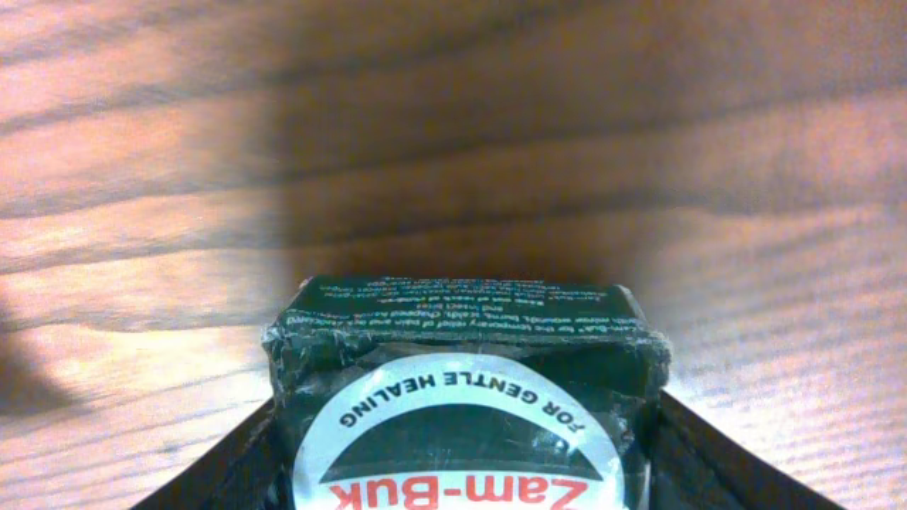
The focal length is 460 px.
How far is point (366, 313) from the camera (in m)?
0.074
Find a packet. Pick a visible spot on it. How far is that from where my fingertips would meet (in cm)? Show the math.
Where the fingertips would meet: pixel (448, 422), depth ≈ 9.5 cm
Packet: pixel (468, 388), depth ≈ 6.8 cm
Ahead = object depth − fingertip depth = 6.8 − 9.5 = -2.7 cm
Right of the fingertips ≈ 0.3 cm
Down from the fingertips ≈ -1.5 cm
Distance = √(ahead² + right² + down²) = √((-2.7)² + 0.3² + (-1.5)²) = 3.1 cm
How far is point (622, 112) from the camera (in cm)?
8.9
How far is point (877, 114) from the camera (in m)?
0.087
